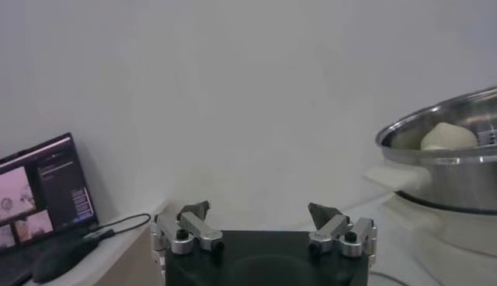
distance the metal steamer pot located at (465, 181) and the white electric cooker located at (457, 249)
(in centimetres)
9.9
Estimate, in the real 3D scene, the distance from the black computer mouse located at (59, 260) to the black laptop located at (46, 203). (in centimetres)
35.1
